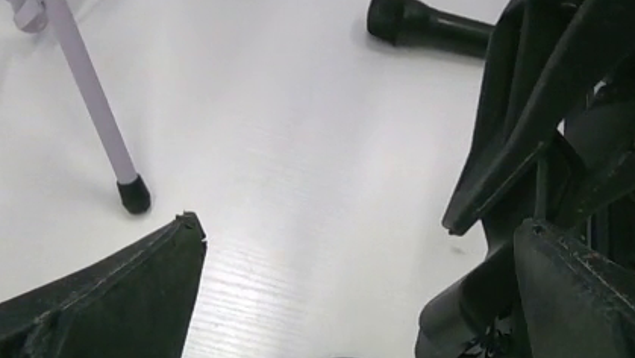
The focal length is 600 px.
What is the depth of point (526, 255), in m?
0.14
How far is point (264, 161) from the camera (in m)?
0.48
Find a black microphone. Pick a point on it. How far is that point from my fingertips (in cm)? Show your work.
Where the fingertips would meet: pixel (360, 235), depth ≈ 14.9 cm
Black microphone: pixel (428, 23), depth ≈ 57.0 cm
Forward = object depth - fingertip depth = 57.0 - 14.9 = 42.1 cm
Right of the fingertips ≈ 4.7 cm
Down from the fingertips ≈ -15.0 cm
Straight-line distance = √(forward² + right² + down²) = √(42.1² + 4.7² + (-15.0)²) = 44.9 cm
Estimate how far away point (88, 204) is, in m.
0.43
